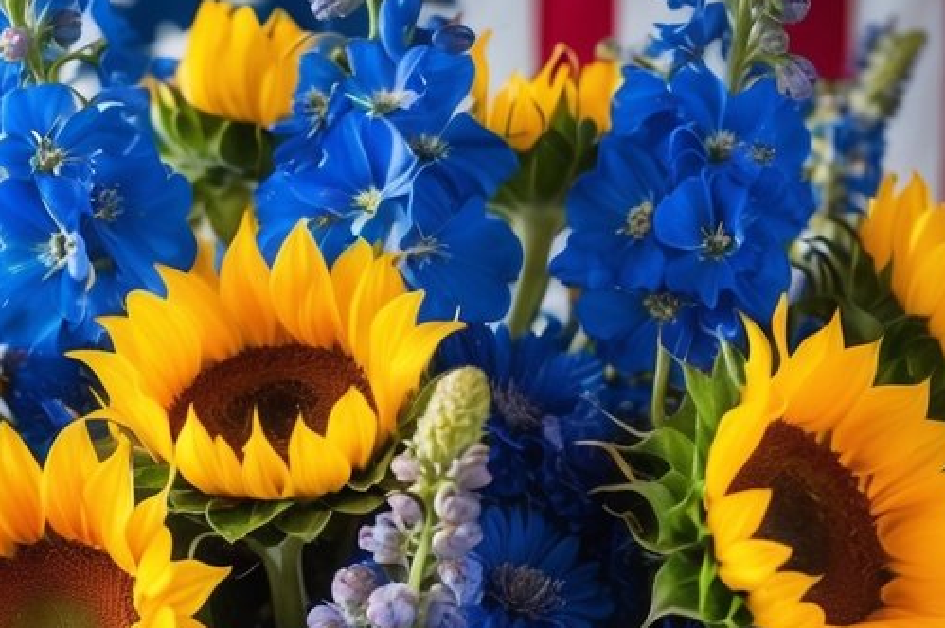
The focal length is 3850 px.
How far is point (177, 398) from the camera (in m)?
1.278
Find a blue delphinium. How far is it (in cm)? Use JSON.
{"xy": [686, 212], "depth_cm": 129.4}
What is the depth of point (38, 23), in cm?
129.9
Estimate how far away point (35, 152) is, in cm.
128.2
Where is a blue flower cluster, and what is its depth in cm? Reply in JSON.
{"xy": [44, 171], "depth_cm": 128.0}
